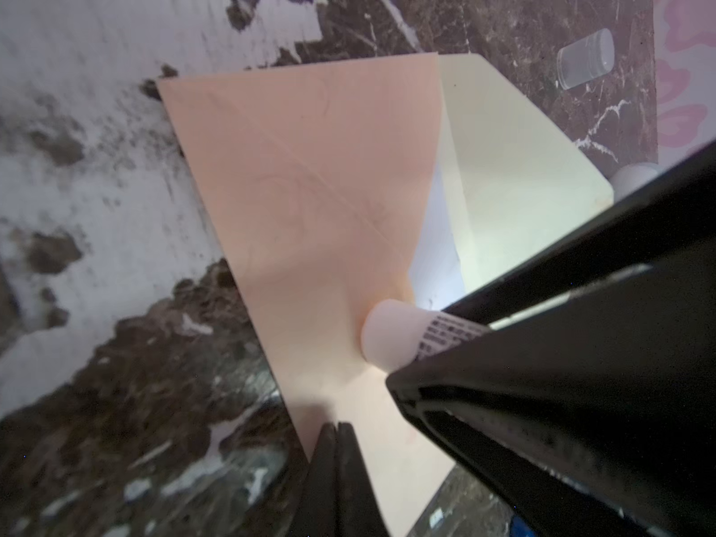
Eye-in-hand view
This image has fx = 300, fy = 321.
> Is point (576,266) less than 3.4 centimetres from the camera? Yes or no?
no
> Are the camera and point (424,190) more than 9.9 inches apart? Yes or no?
no
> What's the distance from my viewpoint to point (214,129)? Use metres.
0.074 metres
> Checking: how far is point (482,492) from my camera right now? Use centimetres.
15.9 centimetres
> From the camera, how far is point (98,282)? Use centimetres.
6.0 centimetres
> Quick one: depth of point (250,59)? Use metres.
0.080 metres
